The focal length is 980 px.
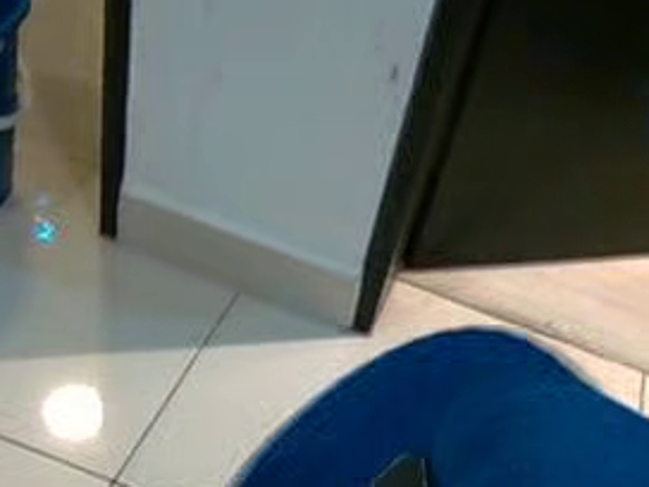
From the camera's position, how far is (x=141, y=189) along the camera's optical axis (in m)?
1.26

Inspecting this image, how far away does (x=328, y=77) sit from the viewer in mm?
1073

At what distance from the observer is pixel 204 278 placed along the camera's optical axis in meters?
1.29

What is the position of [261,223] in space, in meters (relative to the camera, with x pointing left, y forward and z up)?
(0.077, 1.220, 0.023)

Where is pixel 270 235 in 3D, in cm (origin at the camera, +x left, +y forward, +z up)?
(6.6, 122.9, 0.8)

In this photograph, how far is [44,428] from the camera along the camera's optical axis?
42.76 inches

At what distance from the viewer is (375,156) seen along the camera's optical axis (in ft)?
3.63

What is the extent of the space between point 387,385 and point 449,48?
92.0 cm

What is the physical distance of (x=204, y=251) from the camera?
4.156ft

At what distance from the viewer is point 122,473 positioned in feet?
3.46

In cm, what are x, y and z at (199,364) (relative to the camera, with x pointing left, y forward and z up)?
(15.1, 118.2, -14.7)

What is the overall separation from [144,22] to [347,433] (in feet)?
3.37

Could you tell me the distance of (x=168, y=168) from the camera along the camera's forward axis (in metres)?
1.23

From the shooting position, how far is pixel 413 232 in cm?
126.6
